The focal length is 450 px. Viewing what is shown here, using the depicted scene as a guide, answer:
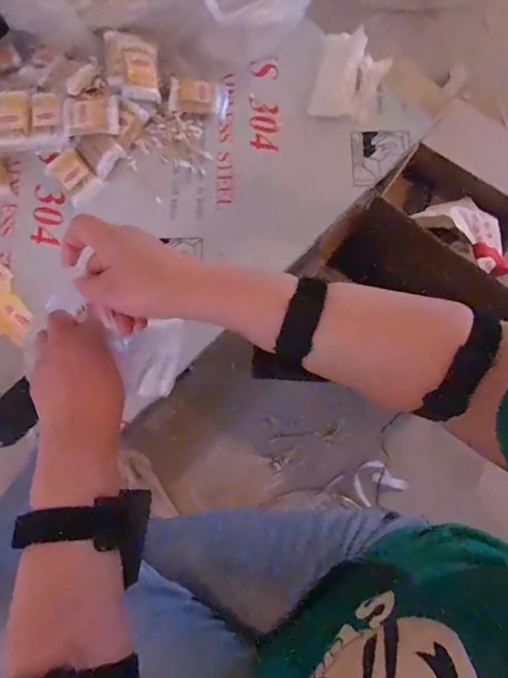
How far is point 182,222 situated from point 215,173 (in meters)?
0.088

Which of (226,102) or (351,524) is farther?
(226,102)

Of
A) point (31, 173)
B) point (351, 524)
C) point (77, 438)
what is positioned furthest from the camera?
point (31, 173)

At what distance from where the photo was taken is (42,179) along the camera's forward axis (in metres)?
0.651

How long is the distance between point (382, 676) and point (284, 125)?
0.666 meters

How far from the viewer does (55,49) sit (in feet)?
2.156

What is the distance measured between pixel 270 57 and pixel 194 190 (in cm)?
24.5

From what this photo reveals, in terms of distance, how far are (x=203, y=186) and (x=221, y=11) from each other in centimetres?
21.3

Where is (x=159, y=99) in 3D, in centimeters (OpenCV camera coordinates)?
(-13.6, -34.0, 64.0)

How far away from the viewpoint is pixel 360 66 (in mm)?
700

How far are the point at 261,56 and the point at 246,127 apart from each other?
0.384ft

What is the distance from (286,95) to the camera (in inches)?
27.86

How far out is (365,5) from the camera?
1532 millimetres

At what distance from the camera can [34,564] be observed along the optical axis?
28.2cm

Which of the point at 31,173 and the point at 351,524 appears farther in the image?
the point at 31,173

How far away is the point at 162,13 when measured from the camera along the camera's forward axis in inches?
26.73

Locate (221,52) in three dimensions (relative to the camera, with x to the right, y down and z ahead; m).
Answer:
(-0.052, -0.449, 0.709)

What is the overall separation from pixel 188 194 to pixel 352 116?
0.272m

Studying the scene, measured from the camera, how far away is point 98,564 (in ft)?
0.988

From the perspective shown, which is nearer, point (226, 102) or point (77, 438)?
point (77, 438)

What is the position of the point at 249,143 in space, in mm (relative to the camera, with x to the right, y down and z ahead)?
(-8, -299, 694)

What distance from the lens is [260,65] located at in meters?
0.708

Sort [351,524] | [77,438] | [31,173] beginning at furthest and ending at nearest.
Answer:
1. [31,173]
2. [351,524]
3. [77,438]
